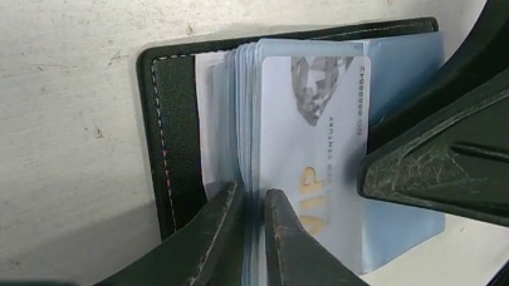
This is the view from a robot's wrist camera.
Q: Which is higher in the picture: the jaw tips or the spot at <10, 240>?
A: the jaw tips
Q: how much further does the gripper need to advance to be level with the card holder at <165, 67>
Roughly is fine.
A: about 2 cm
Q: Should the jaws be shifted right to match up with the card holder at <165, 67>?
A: no
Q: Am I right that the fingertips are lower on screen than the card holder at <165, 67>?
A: yes
